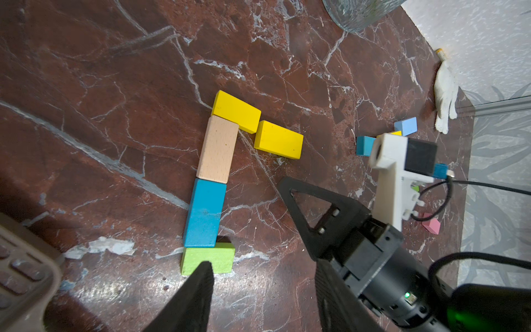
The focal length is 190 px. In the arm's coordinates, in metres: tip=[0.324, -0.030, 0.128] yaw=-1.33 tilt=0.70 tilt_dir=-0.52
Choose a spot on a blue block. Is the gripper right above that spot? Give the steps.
Blue block: pixel (202, 228)
Going straight down, the gripper lands at: (212, 221)
Offset right in the image ≈ -0.009 m
Offset up in the image ≈ -0.005 m
Image right, in the arm's axes = (cos(yaw), sin(yaw)) = (cos(-1.33), sin(-1.33)) = (0.238, -0.971)
Image up, in the arm's axes = (-sin(yaw), cos(yaw)) = (0.971, 0.238)
Move = offset right · image right + offset up · image up = -0.009 · (0.238, -0.971) + (-0.005) · (0.971, 0.238) = (-0.007, 0.008) m
New position = tip + move = (0.324, -0.030) + (-0.007, 0.008) = (0.317, -0.022) m
Length of the move = √((-0.007)² + 0.008²) = 0.011 m
Lined up (within 0.02 m)? 0.011 < 0.02, so yes
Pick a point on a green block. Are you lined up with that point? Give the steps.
Green block: pixel (218, 255)
Going straight down, the gripper lands at: (212, 221)
Offset right in the image ≈ 0.008 m
Offset up in the image ≈ -0.033 m
Image right, in the arm's axes = (cos(yaw), sin(yaw)) = (cos(-1.33), sin(-1.33)) = (0.238, -0.971)
Image up, in the arm's axes = (-sin(yaw), cos(yaw)) = (0.971, 0.238)
Move = offset right · image right + offset up · image up = 0.008 · (0.238, -0.971) + (-0.033) · (0.971, 0.238) = (-0.030, -0.016) m
New position = tip + move = (0.324, -0.030) + (-0.030, -0.016) = (0.294, -0.046) m
Length of the move = √((-0.030)² + (-0.016)²) = 0.034 m
Lined up (within 0.02 m)? 0.034 ≥ 0.02, so no
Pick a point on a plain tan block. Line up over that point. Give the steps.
Plain tan block: pixel (222, 129)
Going straight down, the gripper lands at: (212, 221)
Offset right in the image ≈ 0.010 m
Offset up in the image ≈ 0.086 m
Image right, in the arm's axes = (cos(yaw), sin(yaw)) = (cos(-1.33), sin(-1.33)) = (0.238, -0.971)
Image up, in the arm's axes = (-sin(yaw), cos(yaw)) = (0.971, 0.238)
Move = offset right · image right + offset up · image up = 0.010 · (0.238, -0.971) + 0.086 · (0.971, 0.238) = (0.086, 0.011) m
New position = tip + move = (0.324, -0.030) + (0.086, 0.011) = (0.410, -0.019) m
Length of the move = √(0.086² + 0.011²) = 0.087 m
Lined up before the move (within 0.02 m)? 0.087 ≥ 0.02, so no
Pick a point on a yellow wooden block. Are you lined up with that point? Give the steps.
Yellow wooden block: pixel (229, 108)
Going straight down, the gripper lands at: (212, 221)
Offset right in the image ≈ 0.018 m
Offset up in the image ≈ 0.107 m
Image right, in the arm's axes = (cos(yaw), sin(yaw)) = (cos(-1.33), sin(-1.33)) = (0.238, -0.971)
Image up, in the arm's axes = (-sin(yaw), cos(yaw)) = (0.971, 0.238)
Move = offset right · image right + offset up · image up = 0.018 · (0.238, -0.971) + 0.107 · (0.971, 0.238) = (0.108, 0.008) m
New position = tip + move = (0.324, -0.030) + (0.108, 0.008) = (0.432, -0.022) m
Length of the move = √(0.108² + 0.008²) = 0.108 m
Lined up (within 0.02 m)? 0.108 ≥ 0.02, so no
